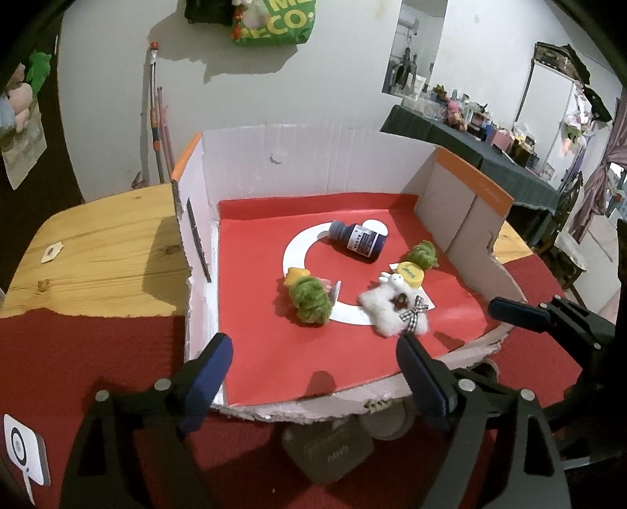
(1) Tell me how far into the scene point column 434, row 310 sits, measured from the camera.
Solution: Approximately 0.205 metres
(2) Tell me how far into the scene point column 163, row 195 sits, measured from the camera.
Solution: Approximately 0.297 metres
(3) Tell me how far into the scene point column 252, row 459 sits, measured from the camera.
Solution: Approximately 0.117 metres
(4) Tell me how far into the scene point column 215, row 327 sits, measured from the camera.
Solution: Approximately 0.173 metres
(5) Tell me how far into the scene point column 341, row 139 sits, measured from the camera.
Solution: Approximately 0.228 metres
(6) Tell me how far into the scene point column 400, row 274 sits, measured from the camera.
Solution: Approximately 0.220 metres
